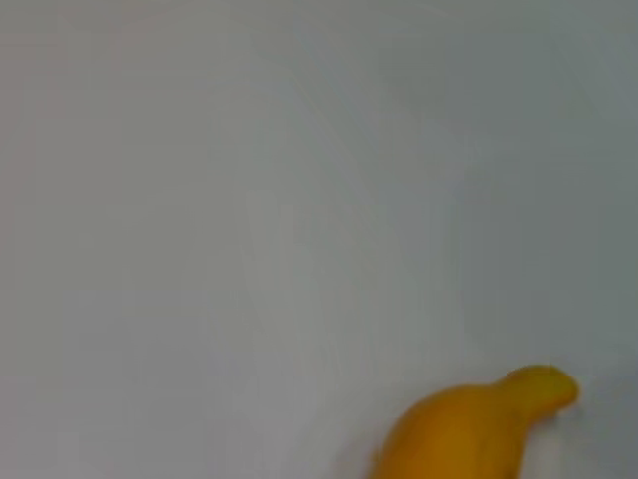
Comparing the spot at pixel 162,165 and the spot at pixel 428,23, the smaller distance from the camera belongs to the spot at pixel 162,165.
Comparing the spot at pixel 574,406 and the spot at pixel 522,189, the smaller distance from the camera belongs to the spot at pixel 574,406.
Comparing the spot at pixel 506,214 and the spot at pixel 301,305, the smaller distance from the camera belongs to the spot at pixel 301,305.
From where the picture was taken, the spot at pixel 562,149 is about 34.9 centimetres away.
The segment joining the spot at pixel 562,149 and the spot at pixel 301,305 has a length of 14.5 centimetres.
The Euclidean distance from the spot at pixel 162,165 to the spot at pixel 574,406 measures 16.5 centimetres.
